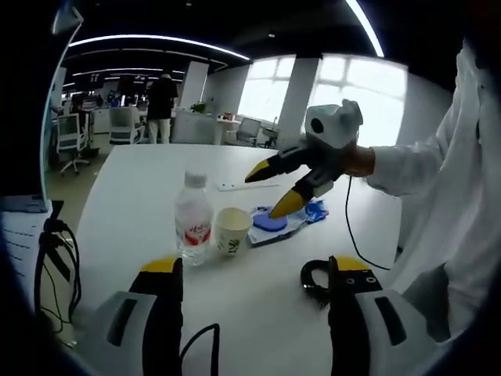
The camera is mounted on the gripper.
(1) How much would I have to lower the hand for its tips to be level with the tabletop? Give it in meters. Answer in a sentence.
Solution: The tips are 0.168 m up.
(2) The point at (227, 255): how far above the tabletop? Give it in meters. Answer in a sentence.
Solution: Its height is 0.000 m.
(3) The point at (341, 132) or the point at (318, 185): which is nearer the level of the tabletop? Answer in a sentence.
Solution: The point at (318, 185) is lower.
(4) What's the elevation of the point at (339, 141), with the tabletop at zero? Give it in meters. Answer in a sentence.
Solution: Its height is 0.263 m.
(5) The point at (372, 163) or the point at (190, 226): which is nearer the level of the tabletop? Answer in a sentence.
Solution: It's the point at (190, 226).
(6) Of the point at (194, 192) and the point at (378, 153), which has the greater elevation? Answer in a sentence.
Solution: It's the point at (378, 153).
